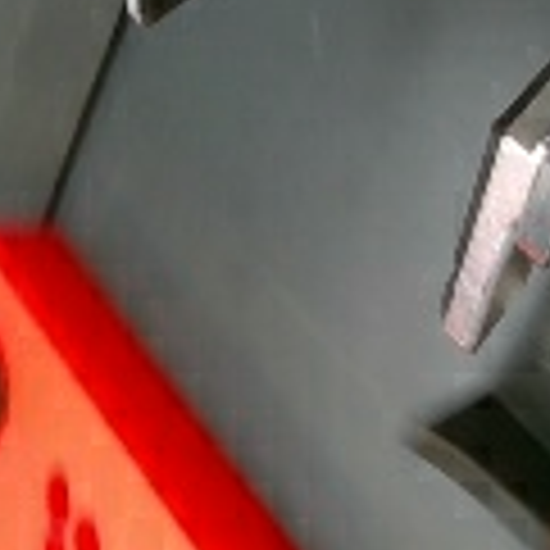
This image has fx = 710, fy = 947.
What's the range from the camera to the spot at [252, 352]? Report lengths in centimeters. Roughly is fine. 30 centimetres
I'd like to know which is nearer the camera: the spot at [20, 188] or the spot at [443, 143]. the spot at [443, 143]
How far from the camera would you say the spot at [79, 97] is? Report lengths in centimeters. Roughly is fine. 34 centimetres
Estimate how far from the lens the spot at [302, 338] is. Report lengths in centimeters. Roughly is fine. 29 centimetres
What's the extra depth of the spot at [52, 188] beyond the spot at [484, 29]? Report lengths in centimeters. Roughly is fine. 10 centimetres
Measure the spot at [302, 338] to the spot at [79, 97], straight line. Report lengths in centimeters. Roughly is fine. 14 centimetres
